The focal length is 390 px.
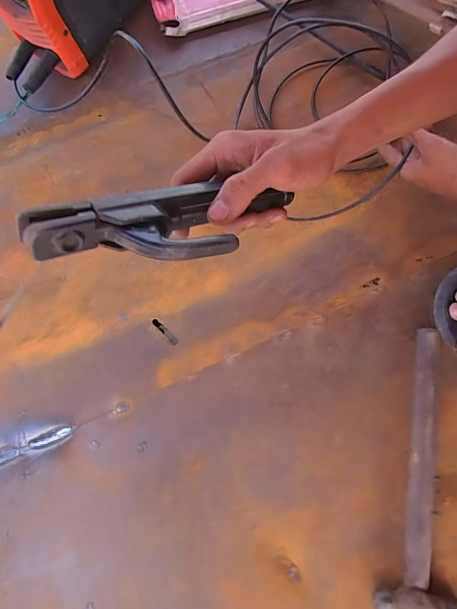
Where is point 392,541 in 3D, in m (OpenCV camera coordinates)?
(0.176, 0.245, 0.459)

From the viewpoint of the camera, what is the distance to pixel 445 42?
27.6cm

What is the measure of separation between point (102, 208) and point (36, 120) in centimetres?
45.3

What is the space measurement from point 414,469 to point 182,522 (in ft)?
0.846

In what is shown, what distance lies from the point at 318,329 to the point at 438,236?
203 mm

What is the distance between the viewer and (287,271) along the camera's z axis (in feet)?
1.677

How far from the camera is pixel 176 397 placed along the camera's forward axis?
49.2 cm

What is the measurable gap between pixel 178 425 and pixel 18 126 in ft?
1.604

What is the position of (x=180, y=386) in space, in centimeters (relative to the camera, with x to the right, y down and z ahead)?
(-5.6, 9.1, 49.4)

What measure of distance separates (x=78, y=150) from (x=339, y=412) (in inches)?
19.56

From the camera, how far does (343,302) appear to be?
497mm

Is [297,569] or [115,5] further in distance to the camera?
[115,5]

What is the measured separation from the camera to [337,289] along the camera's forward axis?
50.1 centimetres

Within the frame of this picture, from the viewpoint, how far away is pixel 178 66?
22.30 inches

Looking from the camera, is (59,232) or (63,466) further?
(63,466)

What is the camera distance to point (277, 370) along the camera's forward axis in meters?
0.490

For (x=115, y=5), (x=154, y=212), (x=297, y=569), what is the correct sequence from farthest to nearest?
(x=115, y=5) > (x=297, y=569) > (x=154, y=212)

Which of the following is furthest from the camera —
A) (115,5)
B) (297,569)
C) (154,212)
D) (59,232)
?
(115,5)

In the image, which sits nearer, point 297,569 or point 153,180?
point 297,569

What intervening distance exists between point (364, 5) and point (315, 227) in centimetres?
39.2

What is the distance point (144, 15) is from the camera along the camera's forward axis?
572 millimetres

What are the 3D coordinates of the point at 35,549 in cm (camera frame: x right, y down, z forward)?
(-20.5, 25.5, 47.7)

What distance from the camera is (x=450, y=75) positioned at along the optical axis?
27.3cm
